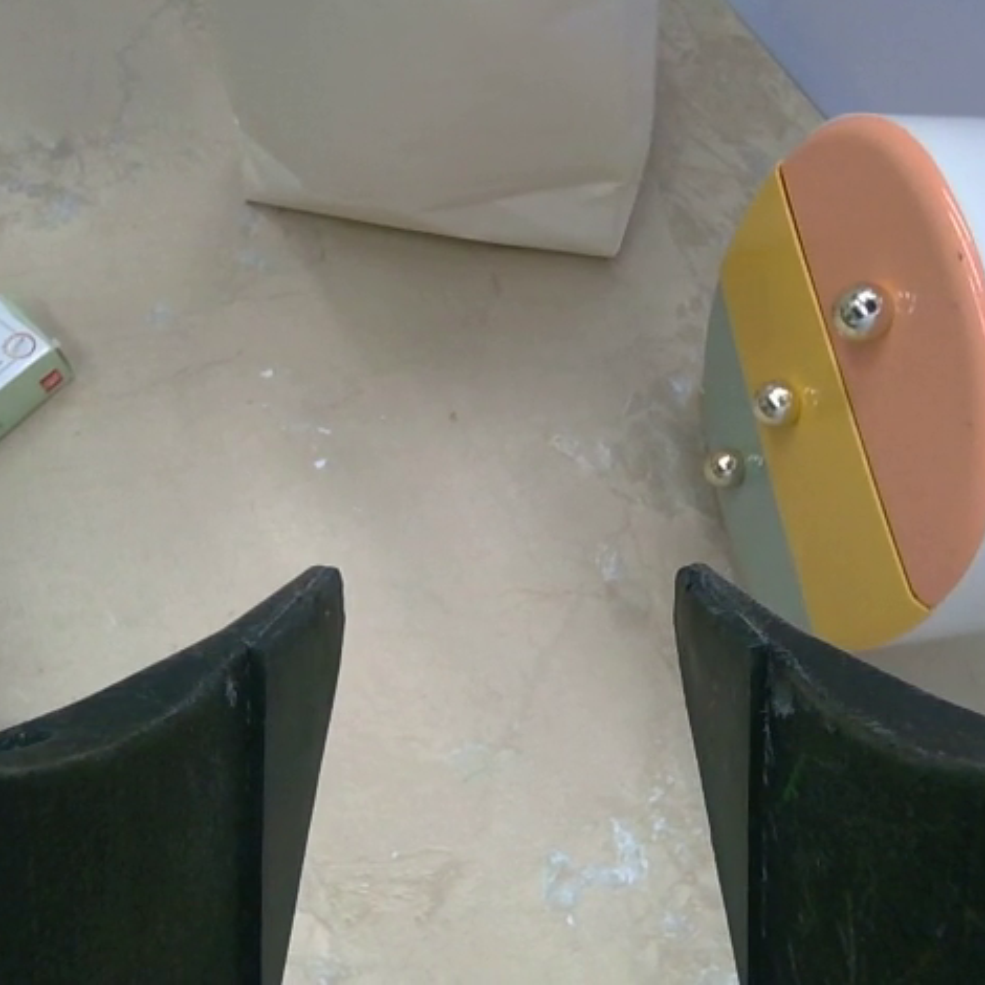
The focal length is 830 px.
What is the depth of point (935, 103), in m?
0.579
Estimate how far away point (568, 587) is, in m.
0.482
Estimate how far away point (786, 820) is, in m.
0.090
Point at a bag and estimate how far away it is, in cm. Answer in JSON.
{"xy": [480, 110], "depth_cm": 45.7}
